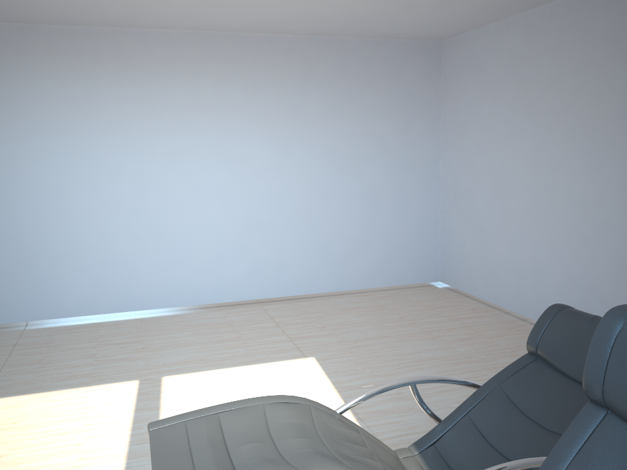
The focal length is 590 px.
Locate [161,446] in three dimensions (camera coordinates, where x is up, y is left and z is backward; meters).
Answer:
(-0.74, 0.53, -2.07)

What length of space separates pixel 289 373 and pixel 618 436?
10.5 ft

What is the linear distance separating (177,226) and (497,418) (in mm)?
4464

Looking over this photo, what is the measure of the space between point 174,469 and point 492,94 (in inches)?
205

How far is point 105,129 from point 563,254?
4.54 m

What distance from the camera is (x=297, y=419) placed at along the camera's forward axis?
2.25 metres

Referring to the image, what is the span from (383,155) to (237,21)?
7.41ft

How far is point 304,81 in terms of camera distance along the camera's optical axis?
649cm

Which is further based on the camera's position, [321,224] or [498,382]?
[321,224]

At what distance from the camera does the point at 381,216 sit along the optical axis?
6.98 metres

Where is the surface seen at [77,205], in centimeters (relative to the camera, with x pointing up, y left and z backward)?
(30, 238, -596)

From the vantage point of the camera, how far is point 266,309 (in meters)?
6.39

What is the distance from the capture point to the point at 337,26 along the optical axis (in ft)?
19.7

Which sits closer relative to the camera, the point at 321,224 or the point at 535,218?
the point at 535,218

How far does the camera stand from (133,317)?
20.2 feet

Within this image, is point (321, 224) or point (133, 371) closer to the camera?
point (133, 371)

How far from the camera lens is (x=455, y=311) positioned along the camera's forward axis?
6131 millimetres

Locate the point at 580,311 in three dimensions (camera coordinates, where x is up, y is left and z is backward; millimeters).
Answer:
(-350, -1221, -2679)

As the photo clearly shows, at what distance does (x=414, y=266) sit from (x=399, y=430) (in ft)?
12.4

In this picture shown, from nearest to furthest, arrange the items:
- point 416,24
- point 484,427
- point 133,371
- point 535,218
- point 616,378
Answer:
1. point 616,378
2. point 484,427
3. point 133,371
4. point 535,218
5. point 416,24

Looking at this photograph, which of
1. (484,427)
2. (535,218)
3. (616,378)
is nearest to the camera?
(616,378)

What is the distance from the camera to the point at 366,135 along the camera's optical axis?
22.3 feet

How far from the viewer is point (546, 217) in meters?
5.38
